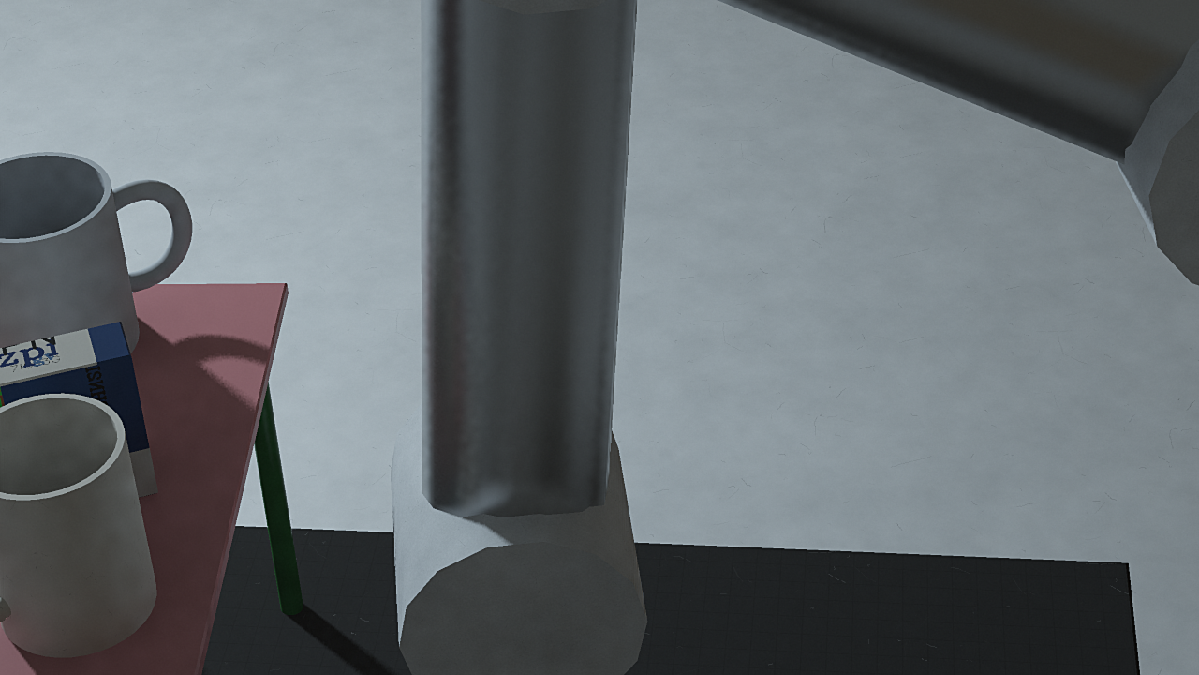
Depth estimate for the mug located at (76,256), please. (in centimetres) 111.4
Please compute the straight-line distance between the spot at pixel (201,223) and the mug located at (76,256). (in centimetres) 168.6
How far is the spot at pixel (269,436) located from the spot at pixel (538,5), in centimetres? 45.9
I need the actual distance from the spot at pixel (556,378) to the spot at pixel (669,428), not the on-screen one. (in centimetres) 151.2
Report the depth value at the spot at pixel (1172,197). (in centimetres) 85.7
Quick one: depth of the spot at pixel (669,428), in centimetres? 246.0
